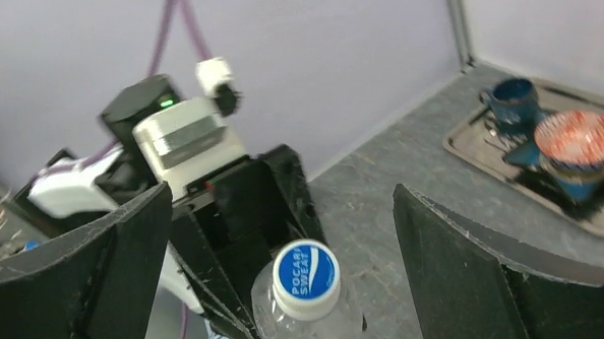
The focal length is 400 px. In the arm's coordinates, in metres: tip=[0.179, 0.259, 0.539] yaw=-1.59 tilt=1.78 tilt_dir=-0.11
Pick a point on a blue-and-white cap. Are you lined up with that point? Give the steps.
Blue-and-white cap: at (306, 268)
Going straight down, the gripper lands at: (327, 265)
Error right in the picture ≈ -0.009 m
Error up in the picture ≈ 0.000 m
Picture right, in the arm's axes = (cos(yaw), sin(yaw)) = (cos(-1.59), sin(-1.59)) = (-0.019, -1.000)
Picture up, in the arm's axes = (-sin(yaw), cos(yaw)) = (1.000, -0.019)
Move = error right · picture right + error up · picture up = -0.009 · (-0.019, -1.000) + 0.000 · (1.000, -0.019) = (0.000, 0.009) m
Goal = tip + move = (0.179, 0.259) + (0.000, 0.009) = (0.179, 0.268) m
Length of the move = √(0.000² + 0.009²) = 0.009 m
Lined up (within 0.02 m)? 0.009 < 0.02, so yes
